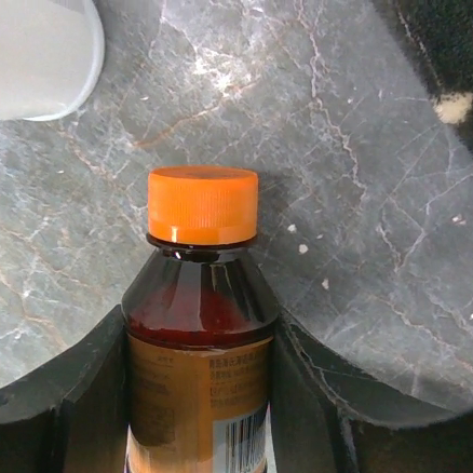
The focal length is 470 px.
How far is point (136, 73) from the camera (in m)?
0.143
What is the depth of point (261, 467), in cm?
13.2
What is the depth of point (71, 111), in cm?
15.0
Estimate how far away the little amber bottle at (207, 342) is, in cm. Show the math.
True span ≈ 3.6 cm
Endpoints: (130, 342), (270, 342)
Span in pixels = 270 - 130 = 140 px
Depth = focal length · true span / span in pixels = 470 · 3.6 / 140 = 12.1 cm
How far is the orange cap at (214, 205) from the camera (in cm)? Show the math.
True span ≈ 2.8 cm
Endpoints: (148, 205), (257, 205)
Span in pixels = 257 - 148 = 109 px
Depth = focal length · true span / span in pixels = 470 · 2.8 / 109 = 12.1 cm
